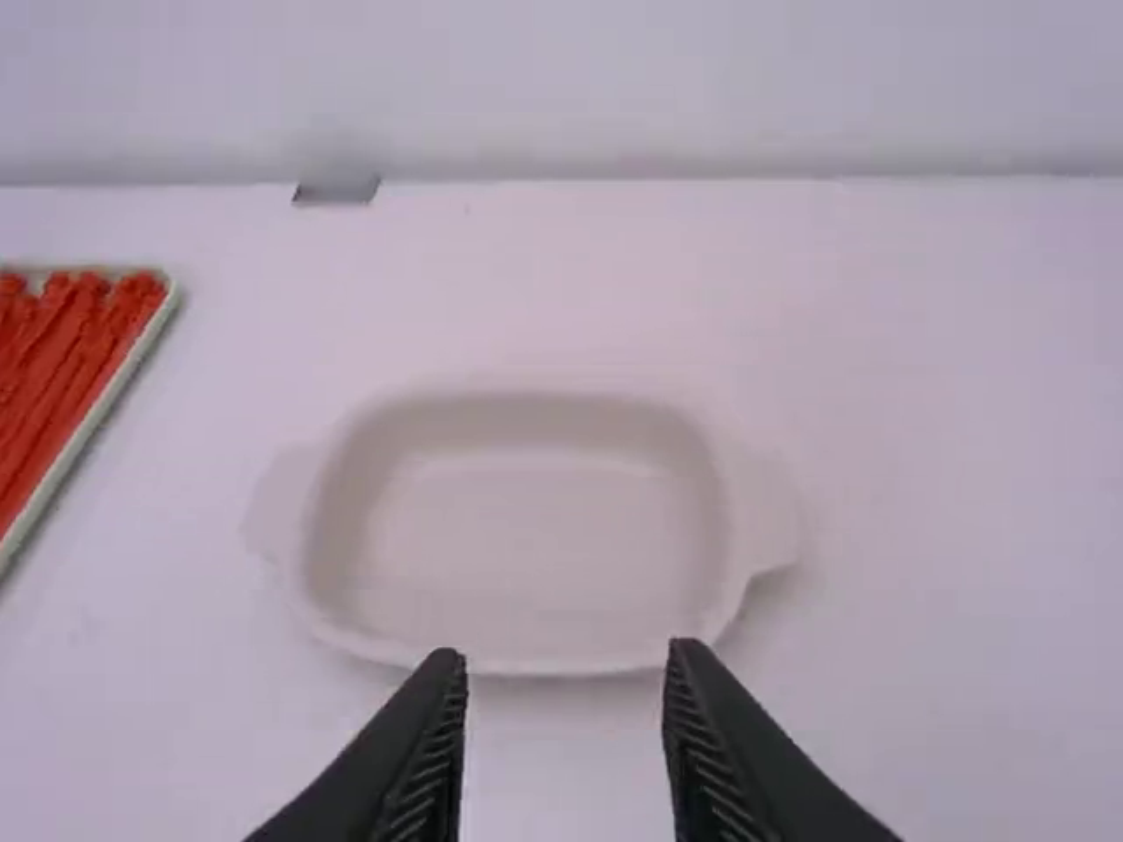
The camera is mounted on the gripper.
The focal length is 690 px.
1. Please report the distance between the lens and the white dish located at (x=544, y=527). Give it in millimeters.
335 millimeters
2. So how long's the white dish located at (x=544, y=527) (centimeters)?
21.4 centimeters
